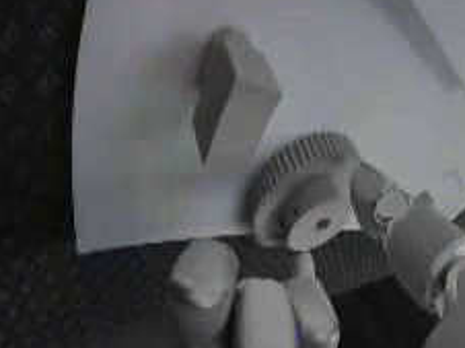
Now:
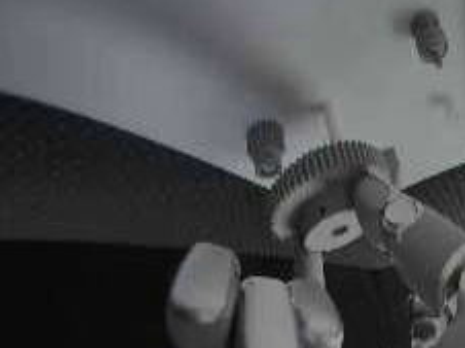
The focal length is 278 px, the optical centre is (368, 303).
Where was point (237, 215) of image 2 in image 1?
[380, 254]
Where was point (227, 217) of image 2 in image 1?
[373, 258]
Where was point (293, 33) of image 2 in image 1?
[446, 144]
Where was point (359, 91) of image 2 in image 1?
out of view
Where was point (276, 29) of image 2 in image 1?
[439, 146]
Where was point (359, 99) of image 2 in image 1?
out of view
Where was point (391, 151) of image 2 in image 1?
out of view
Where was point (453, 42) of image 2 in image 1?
out of view
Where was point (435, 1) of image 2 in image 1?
out of view
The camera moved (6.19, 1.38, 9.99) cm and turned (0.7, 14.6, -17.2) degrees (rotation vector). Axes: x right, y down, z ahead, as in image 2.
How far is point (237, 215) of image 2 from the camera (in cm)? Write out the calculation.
Same point in image 1: (380, 254)
Lens distortion: too large to triangulate
Depth ≈ 23.2 cm
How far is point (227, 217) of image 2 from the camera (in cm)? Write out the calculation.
Same point in image 1: (373, 258)
Lens distortion: too large to triangulate
Depth ≈ 22.9 cm
